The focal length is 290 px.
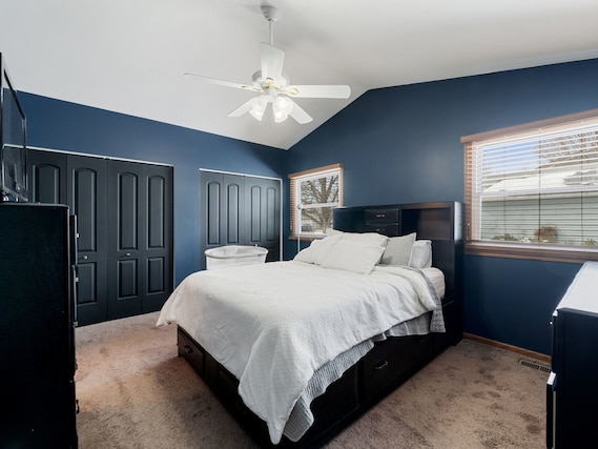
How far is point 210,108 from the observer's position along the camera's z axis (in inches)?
148

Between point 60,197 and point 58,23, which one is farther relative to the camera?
point 60,197

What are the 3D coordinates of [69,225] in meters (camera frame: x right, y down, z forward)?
(-0.88, 0.00, 1.15)

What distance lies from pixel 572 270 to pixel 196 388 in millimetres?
3082

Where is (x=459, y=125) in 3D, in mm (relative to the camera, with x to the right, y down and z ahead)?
(1659, -1017, 2899)

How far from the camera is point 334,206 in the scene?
172 inches

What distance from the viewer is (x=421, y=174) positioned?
320cm

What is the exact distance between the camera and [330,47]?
101 inches

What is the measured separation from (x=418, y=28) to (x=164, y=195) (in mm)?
3437

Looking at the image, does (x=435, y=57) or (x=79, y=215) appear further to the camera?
(x=79, y=215)

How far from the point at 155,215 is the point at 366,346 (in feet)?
10.7

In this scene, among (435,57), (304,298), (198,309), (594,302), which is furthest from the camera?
(435,57)

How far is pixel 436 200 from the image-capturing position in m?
3.08

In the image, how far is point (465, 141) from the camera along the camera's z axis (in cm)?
284

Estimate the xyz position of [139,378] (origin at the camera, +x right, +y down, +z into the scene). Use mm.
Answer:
(-1229, 1185, 2285)

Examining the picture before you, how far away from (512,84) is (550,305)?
1991 mm

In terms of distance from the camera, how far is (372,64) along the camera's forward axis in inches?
112

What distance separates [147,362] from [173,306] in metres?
0.57

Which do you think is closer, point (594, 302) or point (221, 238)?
point (594, 302)

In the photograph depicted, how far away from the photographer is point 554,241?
241 centimetres

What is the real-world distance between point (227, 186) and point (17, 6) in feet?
8.74

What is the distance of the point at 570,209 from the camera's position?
2.34m

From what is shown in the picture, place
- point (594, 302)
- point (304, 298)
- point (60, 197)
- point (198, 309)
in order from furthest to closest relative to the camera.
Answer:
point (60, 197), point (198, 309), point (304, 298), point (594, 302)
